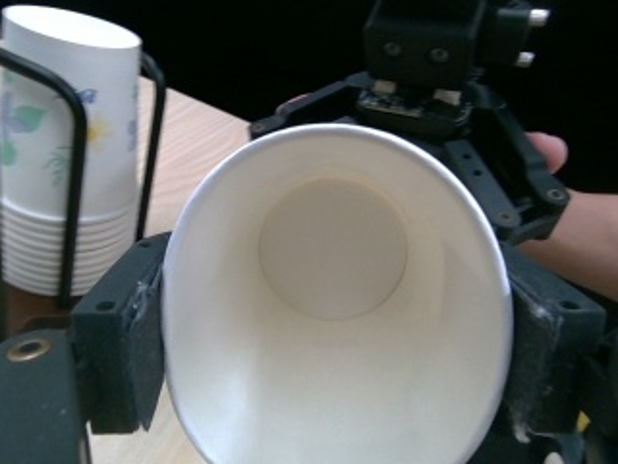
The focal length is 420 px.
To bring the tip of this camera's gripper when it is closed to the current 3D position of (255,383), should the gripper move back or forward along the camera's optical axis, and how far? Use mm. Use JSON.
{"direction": "back", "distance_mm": 22}

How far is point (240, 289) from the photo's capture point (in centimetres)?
10.4

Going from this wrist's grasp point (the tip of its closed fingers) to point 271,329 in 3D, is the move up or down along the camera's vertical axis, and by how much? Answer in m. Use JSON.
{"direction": "down", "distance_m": 0.017}

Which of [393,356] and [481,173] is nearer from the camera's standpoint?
[393,356]

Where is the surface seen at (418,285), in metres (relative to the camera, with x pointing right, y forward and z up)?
(0.025, 0.100, -0.012)

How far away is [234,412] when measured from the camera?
0.084m

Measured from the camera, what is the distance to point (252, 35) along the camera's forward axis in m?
0.796

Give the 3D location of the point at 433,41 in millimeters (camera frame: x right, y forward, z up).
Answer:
(48, 166, 74)

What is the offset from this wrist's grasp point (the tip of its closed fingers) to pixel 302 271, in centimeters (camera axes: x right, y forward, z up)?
(-0.3, 0.4, -0.4)

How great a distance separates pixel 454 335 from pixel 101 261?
0.625ft

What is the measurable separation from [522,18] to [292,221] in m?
0.123

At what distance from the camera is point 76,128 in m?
0.158

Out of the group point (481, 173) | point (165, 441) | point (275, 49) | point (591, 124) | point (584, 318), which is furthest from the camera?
point (275, 49)

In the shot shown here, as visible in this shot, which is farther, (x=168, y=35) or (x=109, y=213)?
(x=168, y=35)

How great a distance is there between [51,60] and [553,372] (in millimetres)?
187

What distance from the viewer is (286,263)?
118mm

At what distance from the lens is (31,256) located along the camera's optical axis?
0.195 meters

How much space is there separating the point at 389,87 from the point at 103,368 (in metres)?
0.169

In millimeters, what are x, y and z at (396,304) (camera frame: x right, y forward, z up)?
(22, 107, -18)

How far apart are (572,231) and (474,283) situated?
10.70 inches

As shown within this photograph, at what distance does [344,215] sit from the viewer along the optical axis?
0.357ft

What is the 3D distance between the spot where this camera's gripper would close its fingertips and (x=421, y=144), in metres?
0.092

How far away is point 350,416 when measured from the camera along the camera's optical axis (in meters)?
0.087

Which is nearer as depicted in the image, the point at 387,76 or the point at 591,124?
the point at 387,76

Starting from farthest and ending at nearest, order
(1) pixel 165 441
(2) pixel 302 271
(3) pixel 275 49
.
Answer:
(3) pixel 275 49
(1) pixel 165 441
(2) pixel 302 271

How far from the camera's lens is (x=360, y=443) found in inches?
3.17

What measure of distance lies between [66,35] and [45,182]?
0.205ft
